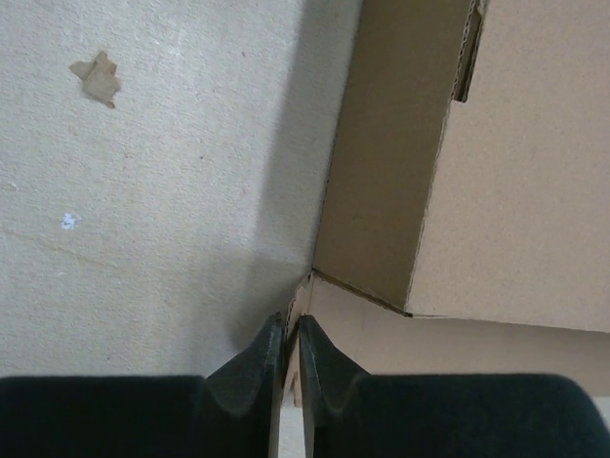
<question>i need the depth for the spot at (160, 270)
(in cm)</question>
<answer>15.1 cm or so.</answer>
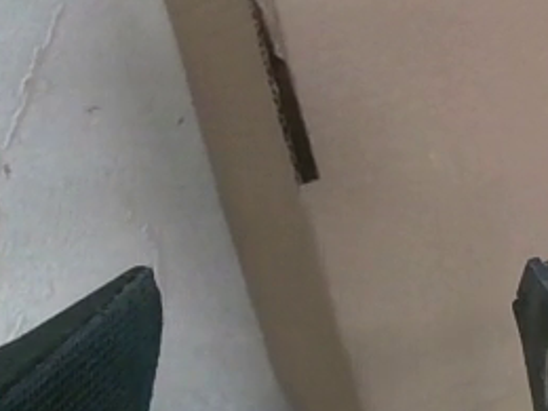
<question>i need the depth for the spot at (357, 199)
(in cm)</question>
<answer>18.2 cm or so.</answer>
